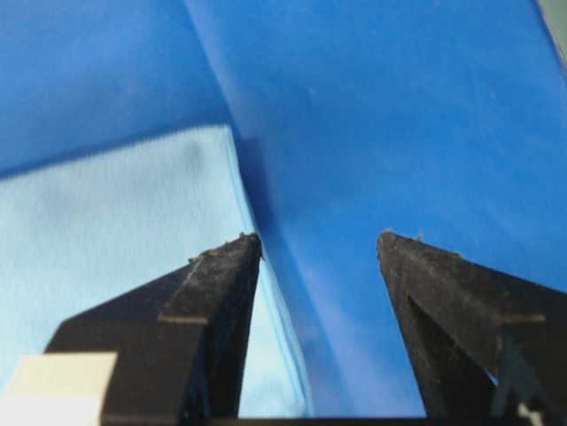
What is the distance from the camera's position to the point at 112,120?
257 millimetres

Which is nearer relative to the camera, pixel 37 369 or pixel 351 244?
pixel 37 369

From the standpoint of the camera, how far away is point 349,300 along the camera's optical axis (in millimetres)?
263

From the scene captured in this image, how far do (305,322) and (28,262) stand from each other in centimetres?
12.0

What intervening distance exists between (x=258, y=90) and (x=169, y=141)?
49 mm

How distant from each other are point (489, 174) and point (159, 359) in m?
0.245

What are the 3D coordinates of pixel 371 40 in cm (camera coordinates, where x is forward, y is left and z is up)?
(28.8, -4.6, 9.0)

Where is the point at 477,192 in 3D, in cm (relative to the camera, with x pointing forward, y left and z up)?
(28.3, -9.7, 1.4)

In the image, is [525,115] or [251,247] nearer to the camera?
[251,247]

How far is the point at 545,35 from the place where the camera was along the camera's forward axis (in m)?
0.307

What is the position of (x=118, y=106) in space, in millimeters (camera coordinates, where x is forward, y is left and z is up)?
(258, 73, 52)

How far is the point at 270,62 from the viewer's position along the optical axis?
0.276 meters

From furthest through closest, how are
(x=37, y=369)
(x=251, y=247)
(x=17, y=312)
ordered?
1. (x=17, y=312)
2. (x=251, y=247)
3. (x=37, y=369)

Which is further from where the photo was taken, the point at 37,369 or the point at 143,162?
the point at 143,162

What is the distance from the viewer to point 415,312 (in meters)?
0.131

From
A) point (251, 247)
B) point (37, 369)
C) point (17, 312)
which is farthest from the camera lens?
point (17, 312)

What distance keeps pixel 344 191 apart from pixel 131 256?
10.1 centimetres

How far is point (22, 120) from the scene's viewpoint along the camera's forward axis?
0.250 meters

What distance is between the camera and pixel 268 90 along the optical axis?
10.75 inches

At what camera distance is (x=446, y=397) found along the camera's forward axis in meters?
0.116

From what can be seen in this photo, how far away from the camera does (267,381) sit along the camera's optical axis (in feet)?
0.818

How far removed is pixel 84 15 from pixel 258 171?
0.106 metres

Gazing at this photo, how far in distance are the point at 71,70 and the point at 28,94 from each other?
0.021 metres
